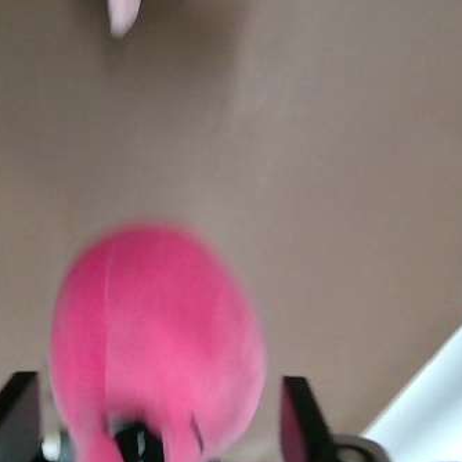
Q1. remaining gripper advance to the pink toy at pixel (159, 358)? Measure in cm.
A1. around 10.0 cm

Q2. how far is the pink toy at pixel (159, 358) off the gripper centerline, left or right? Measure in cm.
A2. left by 0.7 cm

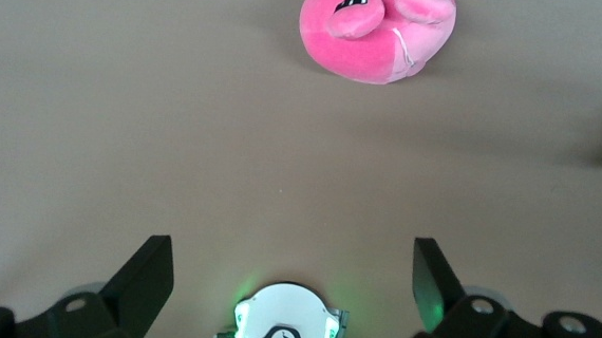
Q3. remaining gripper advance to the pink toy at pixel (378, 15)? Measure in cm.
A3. around 24.8 cm

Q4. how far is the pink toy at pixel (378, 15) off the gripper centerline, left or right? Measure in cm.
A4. right by 6.7 cm

